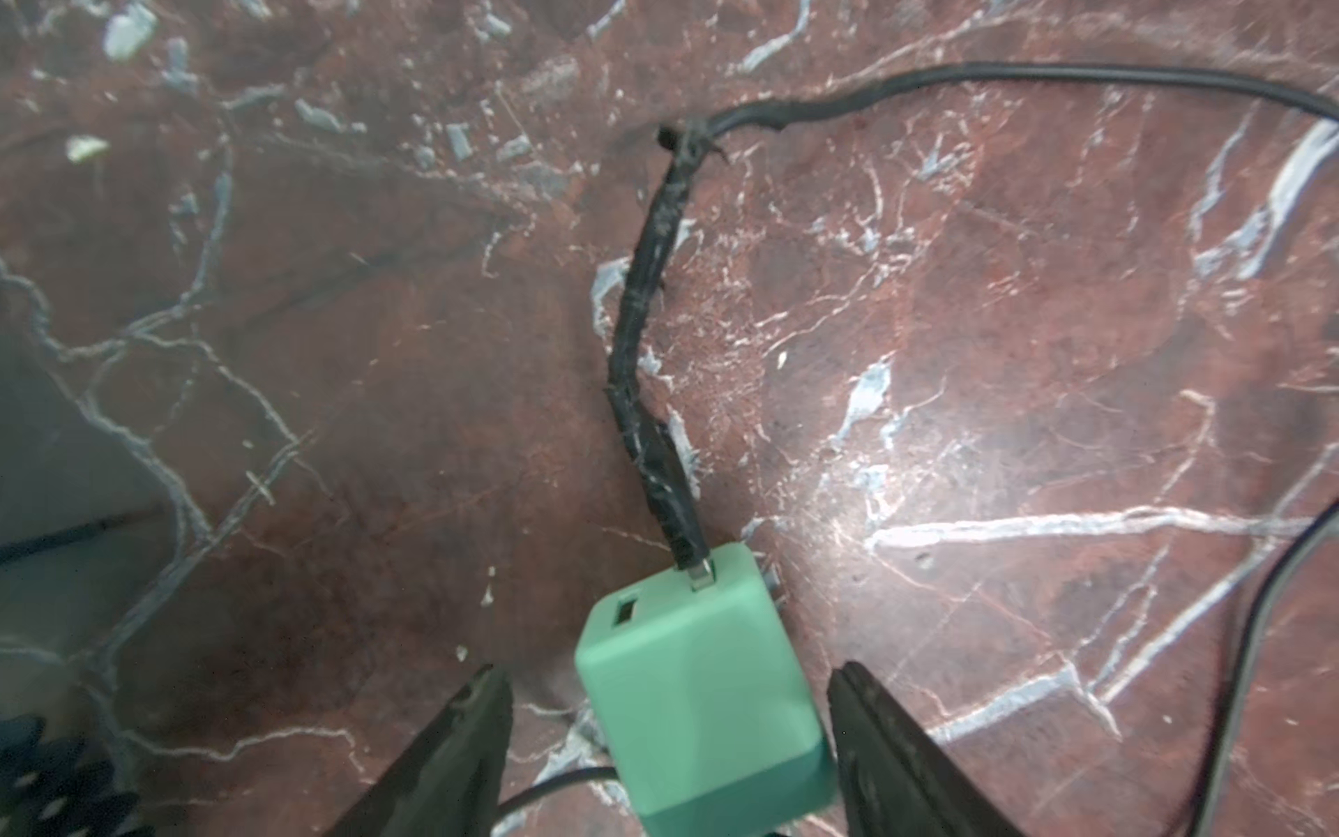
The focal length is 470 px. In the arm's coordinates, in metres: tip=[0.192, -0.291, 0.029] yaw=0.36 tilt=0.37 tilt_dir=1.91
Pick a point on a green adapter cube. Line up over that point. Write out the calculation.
Green adapter cube: at (700, 688)
Going straight down, the gripper lands at: (669, 681)
Gap right in the image: about 0.006 m
Gap up in the image: about 0.003 m
Image right, in the arm's axes = (cos(yaw), sin(yaw)) = (cos(0.36), sin(0.36)) = (0.936, 0.352)
Image up, in the arm's axes = (-sin(yaw), cos(yaw)) = (-0.352, 0.936)
Move = gap right * image right + gap up * image up = 0.006 * (0.936, 0.352) + 0.003 * (-0.352, 0.936) = (0.005, 0.005) m
New position = tip + move = (0.192, -0.291) + (0.005, 0.005) = (0.197, -0.286) m
Distance to move = sqrt(0.005^2 + 0.005^2) = 0.007 m
Lined up before moving (within 0.02 m)? 0.007 < 0.02, so yes
